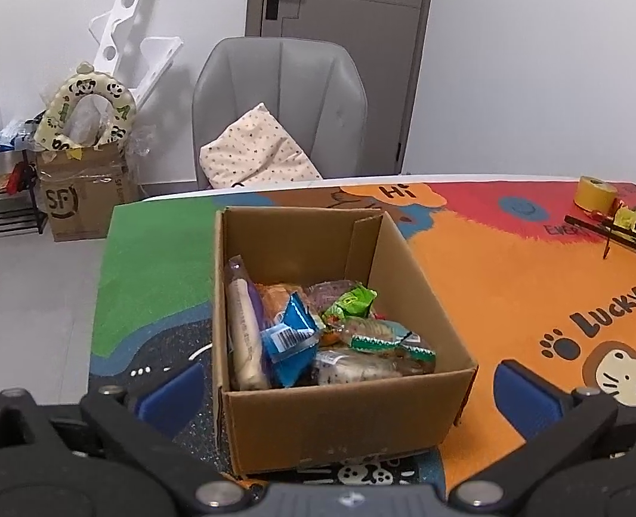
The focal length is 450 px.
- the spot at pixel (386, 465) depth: 0.30 m.
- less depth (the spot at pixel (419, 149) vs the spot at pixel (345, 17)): The spot at pixel (345, 17).
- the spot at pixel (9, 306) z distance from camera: 1.42 m.
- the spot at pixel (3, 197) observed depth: 1.74 m.
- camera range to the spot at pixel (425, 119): 2.10 m.
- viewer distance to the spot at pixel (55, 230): 1.72 m.
